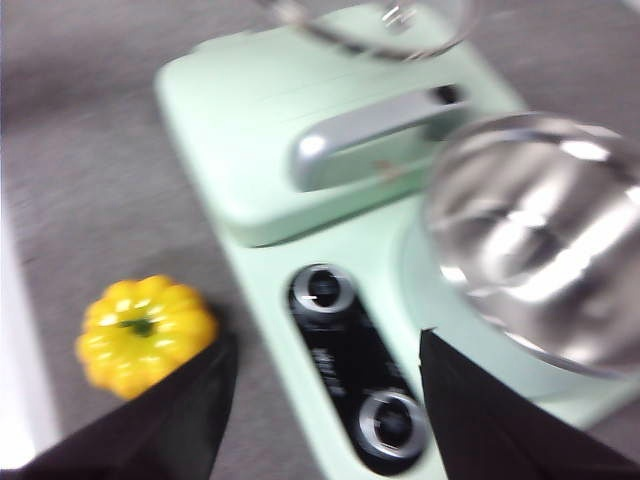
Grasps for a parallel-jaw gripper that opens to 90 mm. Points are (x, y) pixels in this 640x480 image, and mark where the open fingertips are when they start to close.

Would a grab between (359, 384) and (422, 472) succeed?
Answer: Yes

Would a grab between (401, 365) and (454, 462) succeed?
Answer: No

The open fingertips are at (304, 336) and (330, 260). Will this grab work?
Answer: Yes

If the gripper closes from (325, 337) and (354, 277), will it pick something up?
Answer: No

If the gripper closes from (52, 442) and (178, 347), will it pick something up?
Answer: No

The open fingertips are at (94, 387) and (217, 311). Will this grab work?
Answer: Yes

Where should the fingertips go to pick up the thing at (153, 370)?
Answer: [[91, 383], [203, 293]]

